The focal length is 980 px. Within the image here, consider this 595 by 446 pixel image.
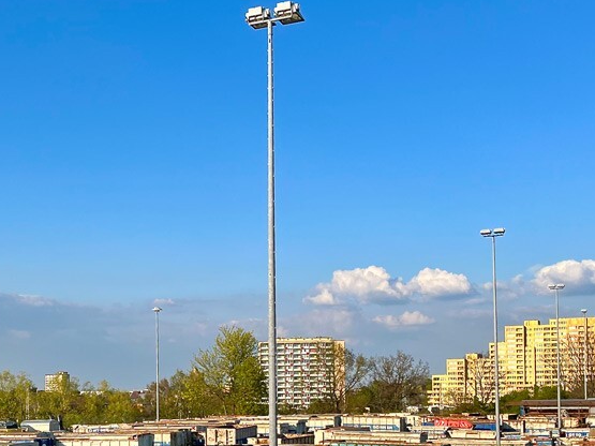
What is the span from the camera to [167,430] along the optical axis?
200 ft

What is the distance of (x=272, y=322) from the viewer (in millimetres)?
21786

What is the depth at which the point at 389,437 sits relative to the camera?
53.8 metres

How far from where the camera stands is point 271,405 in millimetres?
21042

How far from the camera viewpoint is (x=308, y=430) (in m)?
76.0

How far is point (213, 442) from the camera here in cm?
6028

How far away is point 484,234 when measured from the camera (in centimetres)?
4965
